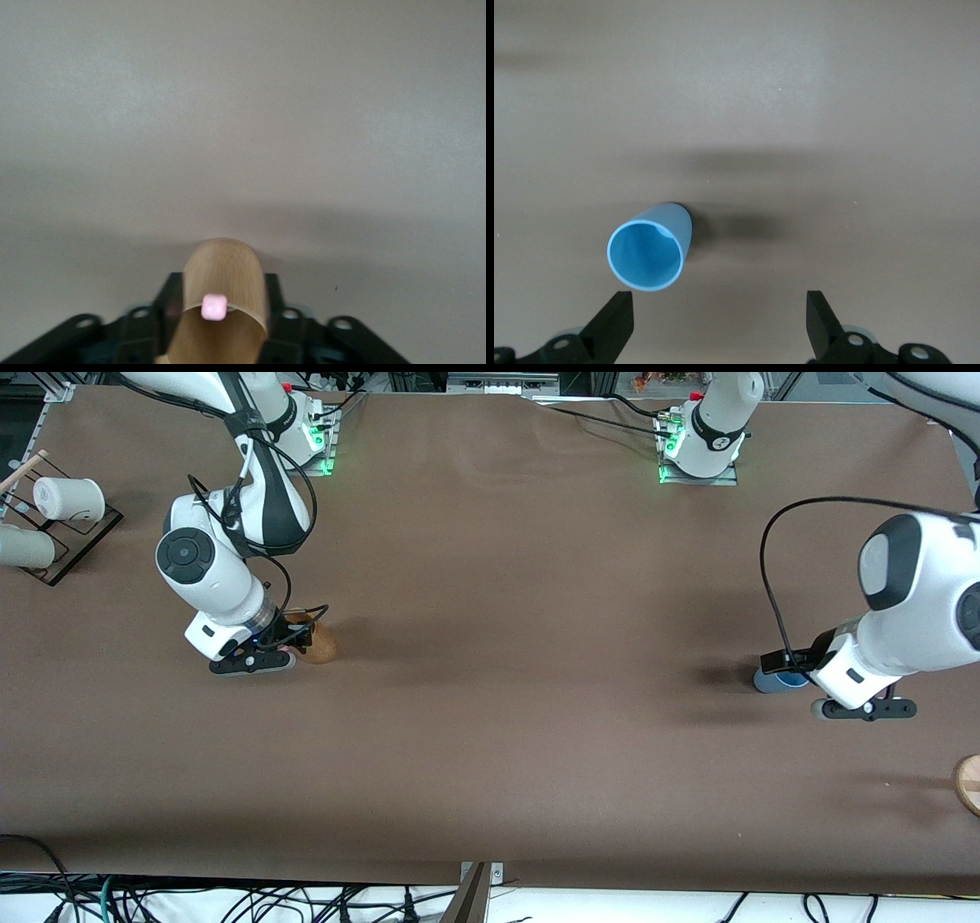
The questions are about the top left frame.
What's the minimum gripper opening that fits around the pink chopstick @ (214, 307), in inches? 0.5
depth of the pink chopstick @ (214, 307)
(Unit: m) 0.156
